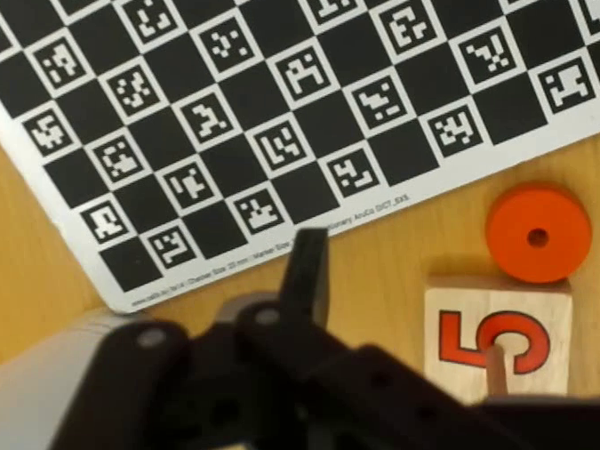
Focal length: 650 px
A hand reaching in from which edge of the photo is less likely to knock the orange disc, left or right?
1) left 2) right
1
To hold on to the orange disc for as long as possible while panning, which way should the camera go, left or right?
1) right 2) left
1
